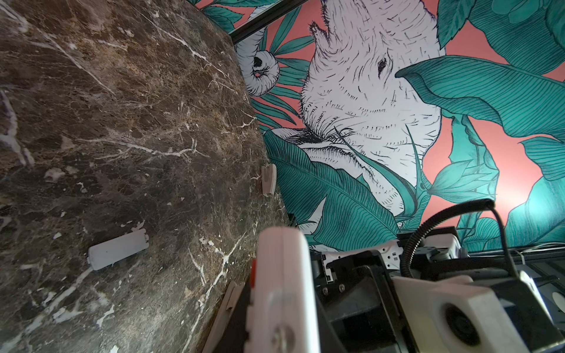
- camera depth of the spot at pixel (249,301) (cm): 7.3
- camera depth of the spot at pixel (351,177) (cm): 77.7
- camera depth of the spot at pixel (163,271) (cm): 28.5
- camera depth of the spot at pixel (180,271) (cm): 31.0
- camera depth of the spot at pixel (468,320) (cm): 10.9
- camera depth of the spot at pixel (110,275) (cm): 22.9
